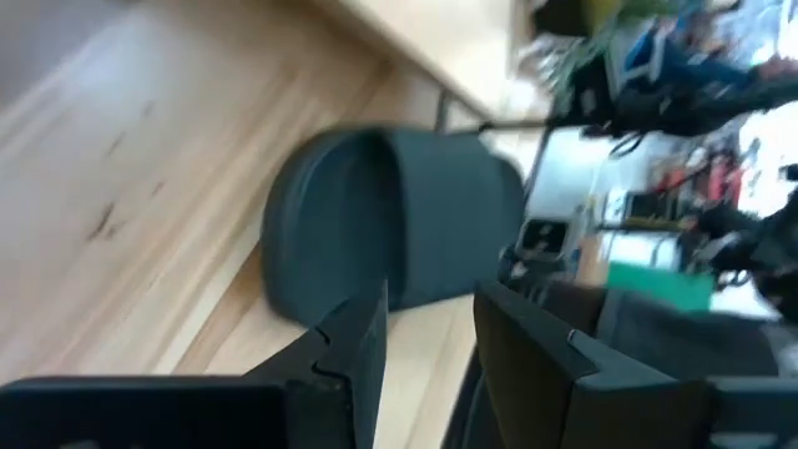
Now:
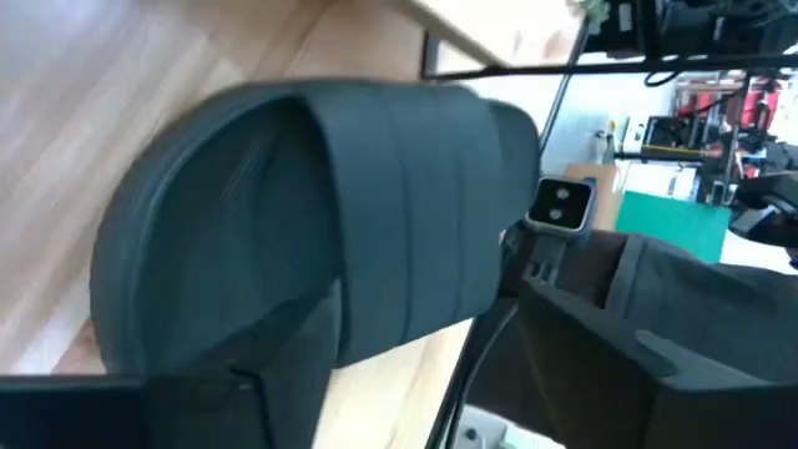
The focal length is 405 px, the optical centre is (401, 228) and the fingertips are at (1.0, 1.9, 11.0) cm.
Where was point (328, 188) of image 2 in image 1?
[396, 197]
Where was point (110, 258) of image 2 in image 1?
[275, 229]
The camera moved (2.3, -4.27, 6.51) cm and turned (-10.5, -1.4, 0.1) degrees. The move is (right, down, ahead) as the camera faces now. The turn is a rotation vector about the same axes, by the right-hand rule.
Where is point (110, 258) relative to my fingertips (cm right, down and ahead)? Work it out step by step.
Same point in image 1: (275, 229)
Lens distortion: small
Corrected for the turn = (275, 229) rotated by (10.5, 1.4, -0.1) degrees = (284, 154)
Disparity in x = 284 - 110 = 174 px
Pixels from centre = 284 - 401 = -117 px
Depth = (focal length * move right - pixels from centre * move ahead) / disparity = (405 * 2.3 - (-117) * 6.51) / 174 = (931.5 - (-761.67)) / 174 = 1693.17 / 174 = 9.7 cm
Right of the camera = (x - centre x) * depth / focal length = (110 - 401) * 9.7 / 405 = -7.0 cm
Down from the camera = (y - centre y) * depth / focal length = (258 - 228) * 9.7 / 405 = 0.7 cm
Offset = (right, down, depth) - fingertips = (-7.0, 0.7, 9.7) - (1.0, 1.9, 11.0) = (-8.0, -1.2, -1.3) cm
Between the fingers? no
